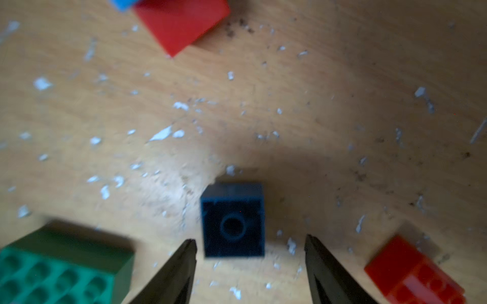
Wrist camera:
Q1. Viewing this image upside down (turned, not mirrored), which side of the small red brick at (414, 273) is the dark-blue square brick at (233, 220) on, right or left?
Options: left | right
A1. right

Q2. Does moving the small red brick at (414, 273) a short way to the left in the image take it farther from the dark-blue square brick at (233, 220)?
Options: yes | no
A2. no

